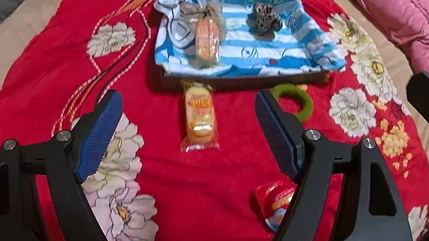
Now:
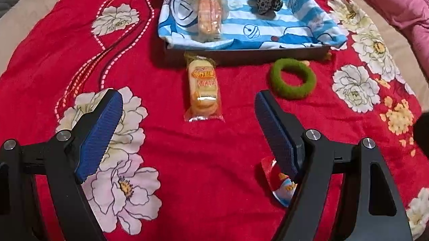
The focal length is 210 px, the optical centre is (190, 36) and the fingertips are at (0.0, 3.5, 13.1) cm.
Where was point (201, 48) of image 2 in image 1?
[198, 75]
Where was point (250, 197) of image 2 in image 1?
[245, 223]
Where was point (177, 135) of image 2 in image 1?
[173, 164]
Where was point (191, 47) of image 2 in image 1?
[188, 75]
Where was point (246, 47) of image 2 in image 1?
[244, 74]
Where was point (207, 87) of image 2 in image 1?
[204, 117]
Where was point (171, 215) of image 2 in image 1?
[168, 238]
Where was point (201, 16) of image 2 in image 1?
[198, 41]
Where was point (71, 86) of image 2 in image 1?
[67, 109]
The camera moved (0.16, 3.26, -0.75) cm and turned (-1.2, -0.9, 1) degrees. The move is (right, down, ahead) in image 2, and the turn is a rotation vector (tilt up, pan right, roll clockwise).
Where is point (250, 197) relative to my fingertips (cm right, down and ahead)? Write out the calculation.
In image 1: (245, 223)
Lens distortion: too large to triangulate
Depth by eye: about 17.1 cm
Right of the camera: about 6.6 cm
Down from the camera: about 17.5 cm
From the fingertips = (right, down, depth) - fingertips = (6.6, 17.5, 17.1) - (0.0, 3.5, 13.1) = (6.6, 14.0, 4.0) cm
If I closed now, would that point be between the fingertips? no
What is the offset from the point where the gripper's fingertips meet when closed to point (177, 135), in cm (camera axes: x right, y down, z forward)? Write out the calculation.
In image 1: (173, 164)
Lens distortion: too large to triangulate
Depth by eye: about 23.3 cm
Right of the camera: about -1.6 cm
Down from the camera: about 12.0 cm
From the fingertips = (right, down, depth) - fingertips = (-1.6, 12.0, 23.3) - (0.0, 3.5, 13.1) = (-1.6, 8.5, 10.2) cm
If I closed now, would that point be between the fingertips? no
